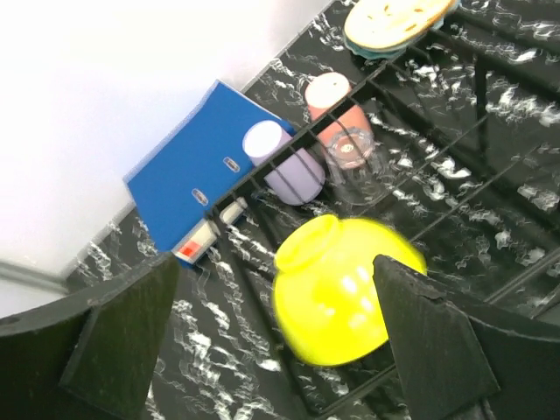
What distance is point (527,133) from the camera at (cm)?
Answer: 46.9cm
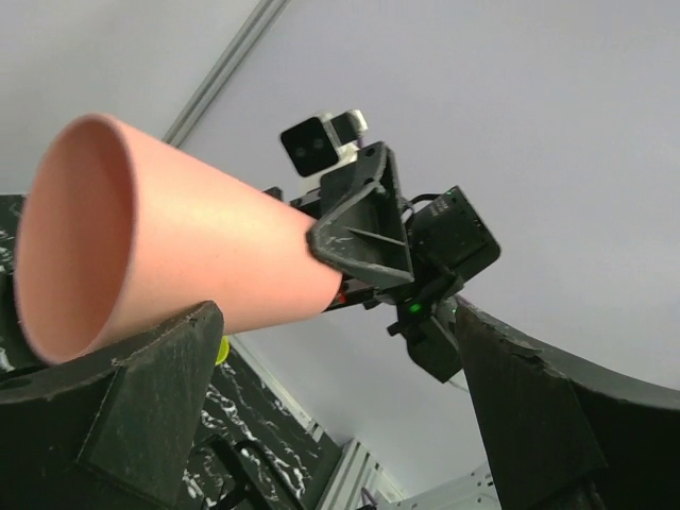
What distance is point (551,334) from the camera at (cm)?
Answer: 74.9cm
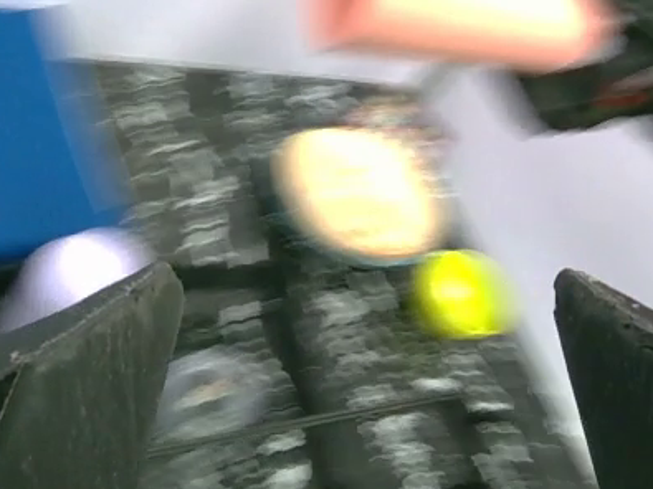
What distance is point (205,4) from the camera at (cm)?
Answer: 73.2cm
